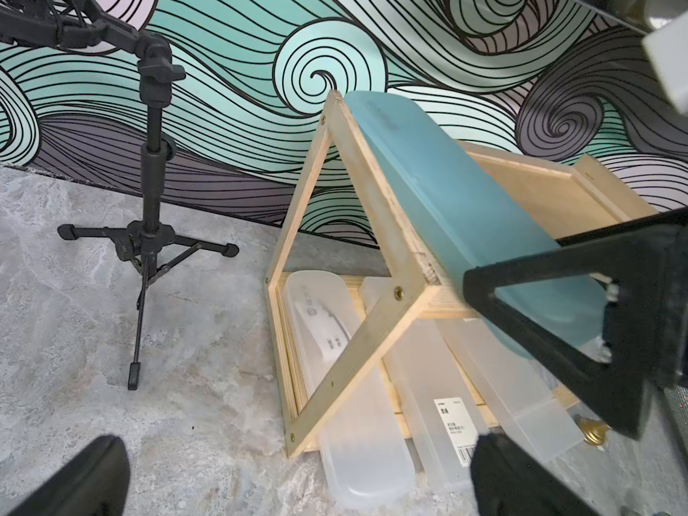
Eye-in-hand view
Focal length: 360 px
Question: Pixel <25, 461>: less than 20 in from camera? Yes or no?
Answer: Yes

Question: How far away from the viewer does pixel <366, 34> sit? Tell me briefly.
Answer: I'd say 15.3 in.

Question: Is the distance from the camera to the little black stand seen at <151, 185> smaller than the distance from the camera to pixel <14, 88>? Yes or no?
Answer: Yes

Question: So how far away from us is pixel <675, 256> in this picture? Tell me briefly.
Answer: It's about 5.4 in away.

